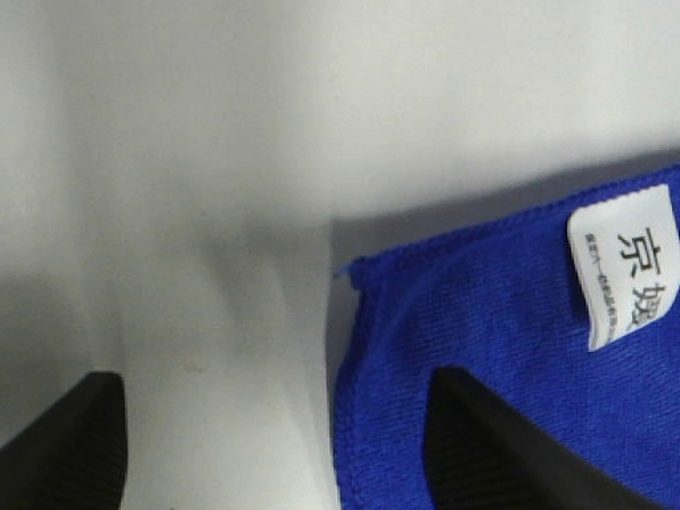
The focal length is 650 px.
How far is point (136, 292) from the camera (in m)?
0.129
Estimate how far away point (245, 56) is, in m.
0.125
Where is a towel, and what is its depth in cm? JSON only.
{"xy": [476, 355], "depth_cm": 14.4}
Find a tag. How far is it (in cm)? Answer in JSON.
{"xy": [630, 267], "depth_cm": 14.0}
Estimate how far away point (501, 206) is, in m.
0.146
